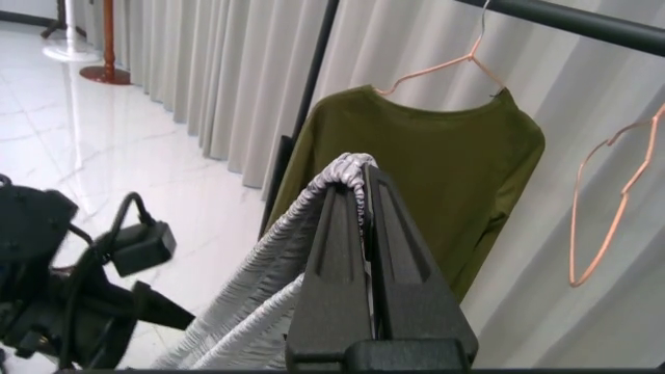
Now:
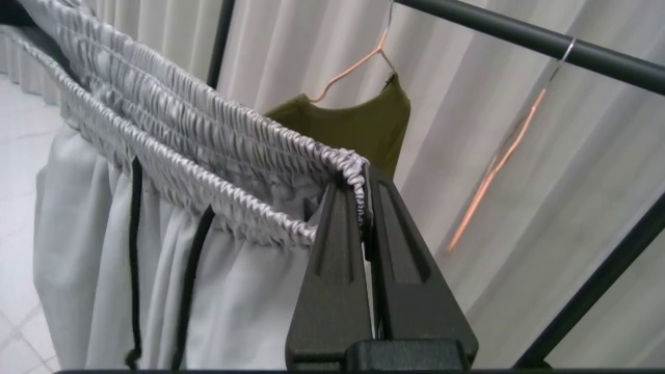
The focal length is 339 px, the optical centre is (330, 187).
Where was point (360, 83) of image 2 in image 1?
[447, 88]
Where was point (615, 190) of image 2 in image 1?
out of view
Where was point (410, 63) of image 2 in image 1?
[504, 71]
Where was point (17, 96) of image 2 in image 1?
[145, 103]
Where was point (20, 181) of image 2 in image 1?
[143, 175]
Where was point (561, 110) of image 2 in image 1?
out of view
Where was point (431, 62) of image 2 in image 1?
[528, 70]
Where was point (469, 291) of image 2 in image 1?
[561, 317]
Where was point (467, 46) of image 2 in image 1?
[570, 52]
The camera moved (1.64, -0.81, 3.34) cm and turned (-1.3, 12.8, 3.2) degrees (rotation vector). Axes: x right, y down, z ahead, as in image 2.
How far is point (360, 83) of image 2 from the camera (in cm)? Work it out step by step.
Same point in image 1: (447, 88)
Lens distortion: small
Without the rotation = (447, 88) rotated by (1.3, -12.8, -3.2) degrees = (362, 80)
Disparity in y = 80 − 83 = -3 px, too small to triangulate
Depth ≈ 117.0 cm
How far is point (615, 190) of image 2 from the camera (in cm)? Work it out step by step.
Same point in image 1: out of view, so can't triangulate
Depth ≈ 89.1 cm
